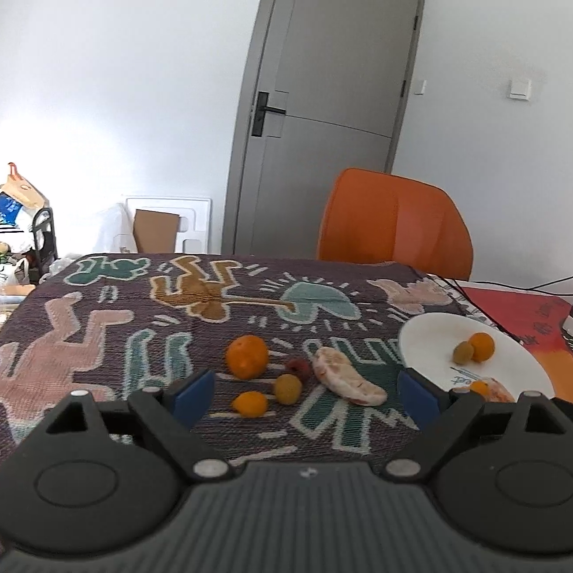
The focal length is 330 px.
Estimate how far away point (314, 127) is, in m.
1.541
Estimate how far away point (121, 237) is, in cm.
136.6
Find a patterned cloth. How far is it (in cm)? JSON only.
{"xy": [91, 335], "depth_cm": 29.8}
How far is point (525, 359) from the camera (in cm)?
35.2
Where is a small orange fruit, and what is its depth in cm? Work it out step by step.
Pixel: (250, 403)
Opposite edges: (240, 394), (262, 415)
Span in pixels = sqrt((262 - 240)^2 + (415 - 394)^2) = 30 px
True span ≈ 2.5 cm
Distance = focal length * true span / span in pixels = 330 * 2.5 / 30 = 27.5 cm
